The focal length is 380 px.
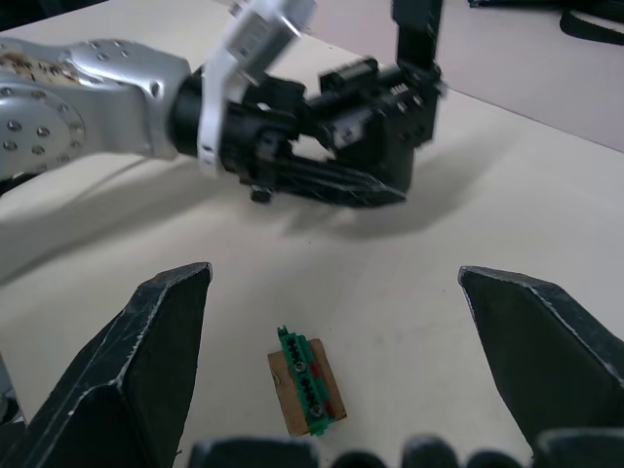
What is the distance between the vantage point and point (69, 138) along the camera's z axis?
0.198 meters

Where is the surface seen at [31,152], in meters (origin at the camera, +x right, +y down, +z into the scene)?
(-0.145, -0.041, 0.193)

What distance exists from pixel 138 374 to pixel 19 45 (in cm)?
22.0

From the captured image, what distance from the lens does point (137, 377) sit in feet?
0.200

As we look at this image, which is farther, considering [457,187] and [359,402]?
[457,187]

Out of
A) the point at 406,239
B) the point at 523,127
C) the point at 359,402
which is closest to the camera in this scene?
the point at 359,402

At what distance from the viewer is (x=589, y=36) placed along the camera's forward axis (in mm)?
407

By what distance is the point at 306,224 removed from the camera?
0.250 m

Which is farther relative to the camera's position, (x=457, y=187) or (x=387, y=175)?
(x=457, y=187)

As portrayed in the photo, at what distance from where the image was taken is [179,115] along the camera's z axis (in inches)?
8.24

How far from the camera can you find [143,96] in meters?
0.203

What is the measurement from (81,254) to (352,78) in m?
0.206

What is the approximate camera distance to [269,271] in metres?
0.227

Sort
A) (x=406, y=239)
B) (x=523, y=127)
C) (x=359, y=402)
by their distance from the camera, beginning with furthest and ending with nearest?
1. (x=523, y=127)
2. (x=406, y=239)
3. (x=359, y=402)

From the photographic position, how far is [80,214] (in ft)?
0.915

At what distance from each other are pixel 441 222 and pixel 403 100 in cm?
8.6

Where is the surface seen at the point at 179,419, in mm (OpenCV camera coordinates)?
(-27, 38, 76)

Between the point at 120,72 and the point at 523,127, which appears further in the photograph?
the point at 523,127

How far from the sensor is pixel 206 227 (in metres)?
0.258

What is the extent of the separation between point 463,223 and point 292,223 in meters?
0.109

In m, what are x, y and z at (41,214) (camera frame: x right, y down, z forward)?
(-0.204, -0.013, 0.281)

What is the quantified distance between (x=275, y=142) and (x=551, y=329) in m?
0.155

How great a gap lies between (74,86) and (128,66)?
2.8cm
